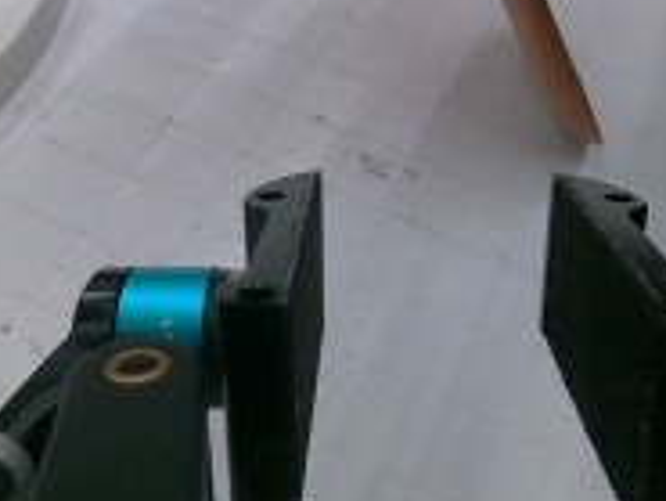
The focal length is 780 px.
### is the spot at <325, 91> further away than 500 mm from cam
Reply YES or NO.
NO

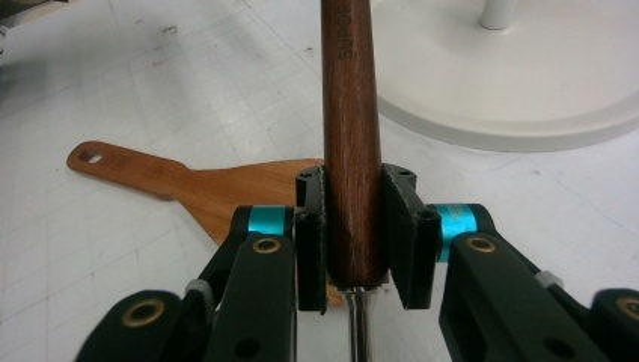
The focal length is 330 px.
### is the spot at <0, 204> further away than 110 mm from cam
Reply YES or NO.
YES

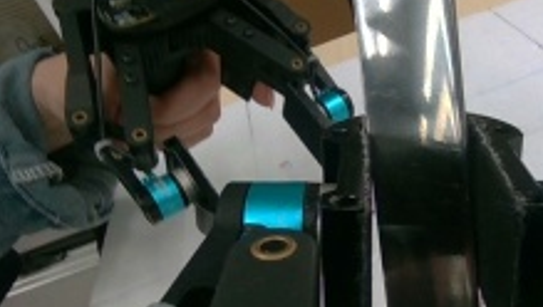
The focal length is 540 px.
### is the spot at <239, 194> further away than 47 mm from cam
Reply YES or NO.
YES

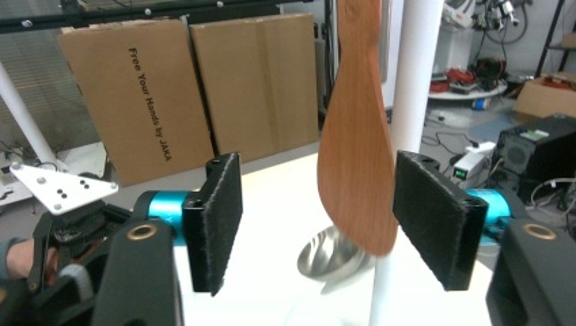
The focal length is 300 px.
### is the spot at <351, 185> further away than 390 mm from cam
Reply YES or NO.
NO

